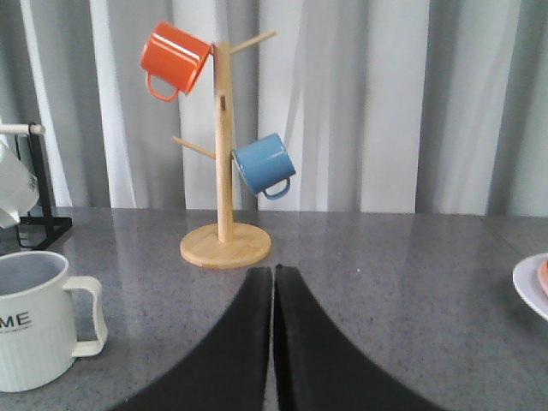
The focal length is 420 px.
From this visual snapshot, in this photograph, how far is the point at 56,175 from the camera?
0.754m

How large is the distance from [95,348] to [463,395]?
331 mm

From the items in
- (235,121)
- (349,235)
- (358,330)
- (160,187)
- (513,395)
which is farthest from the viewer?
(160,187)

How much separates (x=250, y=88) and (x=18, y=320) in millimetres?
494

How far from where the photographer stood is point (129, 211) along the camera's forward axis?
0.749 meters

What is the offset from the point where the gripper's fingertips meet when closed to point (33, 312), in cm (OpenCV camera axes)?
(-19.7, 6.2, 22.4)

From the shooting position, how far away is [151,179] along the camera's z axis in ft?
2.516

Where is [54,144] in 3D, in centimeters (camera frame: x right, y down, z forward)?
(-38.3, -9.0, 72.7)

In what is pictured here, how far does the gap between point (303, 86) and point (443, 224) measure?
322mm

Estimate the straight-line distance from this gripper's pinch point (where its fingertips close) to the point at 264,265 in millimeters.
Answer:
458

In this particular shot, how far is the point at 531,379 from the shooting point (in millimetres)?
376

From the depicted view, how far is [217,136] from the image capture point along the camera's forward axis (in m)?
0.556

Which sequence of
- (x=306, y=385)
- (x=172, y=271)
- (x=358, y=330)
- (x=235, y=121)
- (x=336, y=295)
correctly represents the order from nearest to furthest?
1. (x=306, y=385)
2. (x=358, y=330)
3. (x=336, y=295)
4. (x=172, y=271)
5. (x=235, y=121)

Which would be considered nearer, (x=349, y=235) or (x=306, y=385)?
(x=306, y=385)

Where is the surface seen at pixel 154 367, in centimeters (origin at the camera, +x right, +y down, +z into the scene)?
(-11.3, 15.8, 39.0)

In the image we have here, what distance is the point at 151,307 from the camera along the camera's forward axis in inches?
18.83

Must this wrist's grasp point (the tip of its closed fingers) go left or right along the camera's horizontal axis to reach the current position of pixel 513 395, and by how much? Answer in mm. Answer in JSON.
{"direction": "right", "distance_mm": 200}

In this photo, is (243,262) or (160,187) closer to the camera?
(243,262)

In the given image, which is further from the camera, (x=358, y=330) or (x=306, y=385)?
(x=358, y=330)

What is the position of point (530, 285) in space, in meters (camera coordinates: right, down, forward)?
(0.275, 0.097, 0.460)

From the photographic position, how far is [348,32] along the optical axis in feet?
2.147

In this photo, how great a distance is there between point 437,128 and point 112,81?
0.533 m

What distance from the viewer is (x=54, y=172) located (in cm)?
75.3

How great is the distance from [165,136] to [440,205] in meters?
0.506

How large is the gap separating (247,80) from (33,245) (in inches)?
16.32

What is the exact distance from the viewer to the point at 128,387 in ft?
1.206

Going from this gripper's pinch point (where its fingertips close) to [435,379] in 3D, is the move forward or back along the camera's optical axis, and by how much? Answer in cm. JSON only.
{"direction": "forward", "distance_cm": 25.9}
